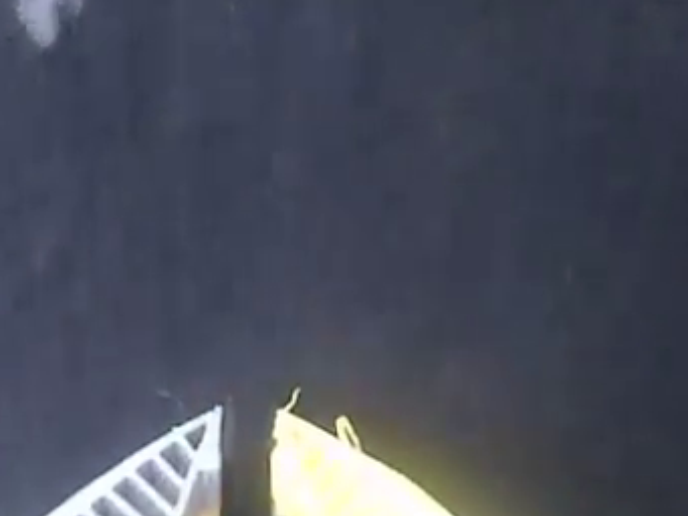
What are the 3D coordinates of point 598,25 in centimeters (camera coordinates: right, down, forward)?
(3.9, -3.6, 14.5)

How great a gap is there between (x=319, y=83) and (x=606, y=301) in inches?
2.16

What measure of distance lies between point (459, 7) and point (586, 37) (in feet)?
0.07

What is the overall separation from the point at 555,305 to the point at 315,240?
0.04 metres

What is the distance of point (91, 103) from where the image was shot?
139mm

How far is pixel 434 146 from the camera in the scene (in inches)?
5.58

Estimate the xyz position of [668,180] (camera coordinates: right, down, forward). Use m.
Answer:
(0.050, -0.012, 0.143)

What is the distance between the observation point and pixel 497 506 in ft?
0.45

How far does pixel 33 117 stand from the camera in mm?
138

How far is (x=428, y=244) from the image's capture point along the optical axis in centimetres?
14.0

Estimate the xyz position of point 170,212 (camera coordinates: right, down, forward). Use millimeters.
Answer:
(-26, -7, 138)

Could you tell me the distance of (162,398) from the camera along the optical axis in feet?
0.44

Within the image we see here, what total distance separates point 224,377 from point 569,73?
0.232 feet

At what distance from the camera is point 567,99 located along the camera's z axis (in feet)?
0.47

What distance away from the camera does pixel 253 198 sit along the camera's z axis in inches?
5.48

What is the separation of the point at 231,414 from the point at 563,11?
8.0 centimetres

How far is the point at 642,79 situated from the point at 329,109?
1.92 inches

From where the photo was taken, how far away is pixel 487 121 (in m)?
0.14
